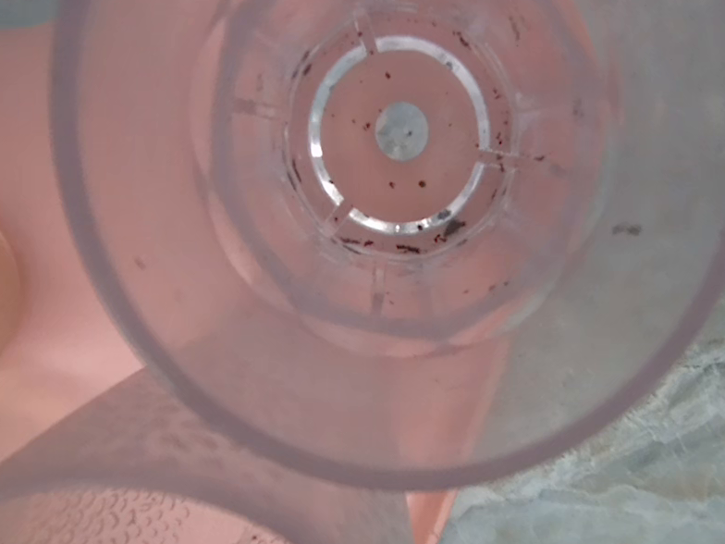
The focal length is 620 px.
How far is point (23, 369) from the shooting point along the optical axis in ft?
0.578

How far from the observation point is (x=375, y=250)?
0.162 m

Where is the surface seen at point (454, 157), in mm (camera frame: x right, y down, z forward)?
(23, -27, 156)

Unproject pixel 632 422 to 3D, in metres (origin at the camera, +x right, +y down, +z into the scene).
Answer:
(0.079, 0.041, 0.176)

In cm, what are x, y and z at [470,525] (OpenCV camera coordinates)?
(3.3, 7.1, 18.5)

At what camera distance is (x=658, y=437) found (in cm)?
17.6

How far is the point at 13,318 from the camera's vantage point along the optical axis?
0.168m

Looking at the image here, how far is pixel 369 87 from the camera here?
0.502 feet

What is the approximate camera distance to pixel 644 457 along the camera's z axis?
17.8 cm

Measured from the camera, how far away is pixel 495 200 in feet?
0.508

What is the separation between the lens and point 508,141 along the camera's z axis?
151 millimetres

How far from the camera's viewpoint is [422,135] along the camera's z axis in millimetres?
155
